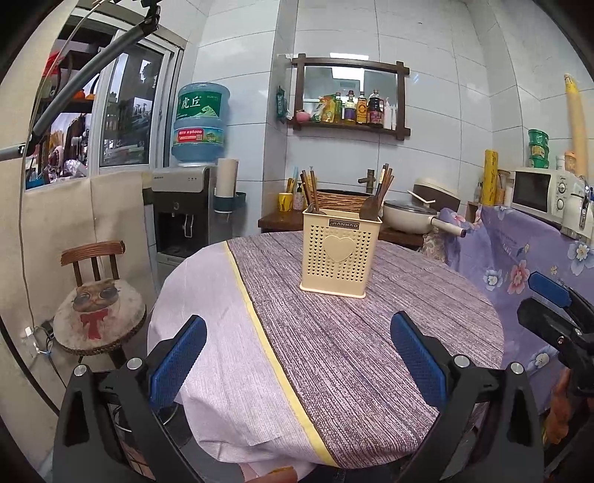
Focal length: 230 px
nearer to lens (the round table @ [371, 356] / point [249, 148]) ... The round table @ [371, 356].
point [331, 394] distance from viewpoint ... 0.217m.
the cream perforated utensil holder @ [339, 255] z distance from camera ... 0.410m.
true distance the cream perforated utensil holder @ [339, 255] to the round table @ [371, 356] ... 0.193m.
spatial distance point [420, 158] to point [237, 327] ... 1.450m.
